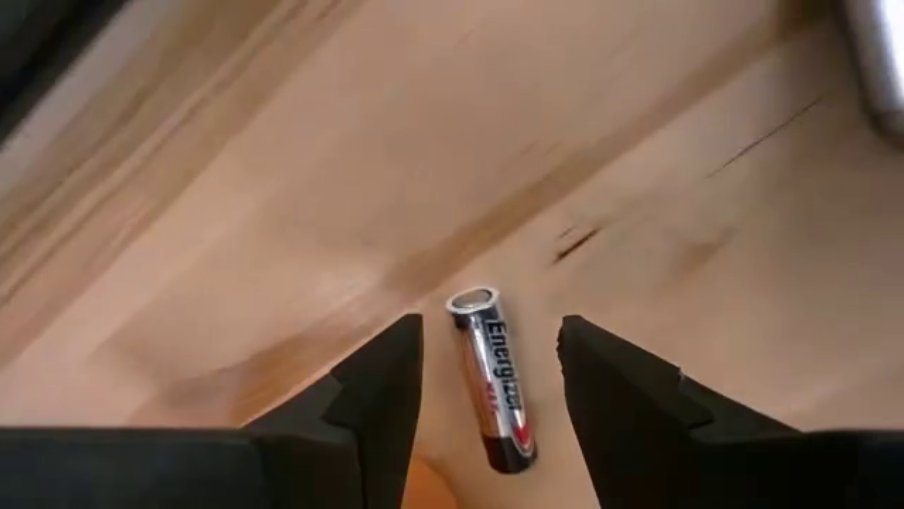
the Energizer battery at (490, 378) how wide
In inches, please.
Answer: 0.5
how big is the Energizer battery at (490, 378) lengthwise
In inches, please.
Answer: 1.9
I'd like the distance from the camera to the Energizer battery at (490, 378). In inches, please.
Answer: 4.5
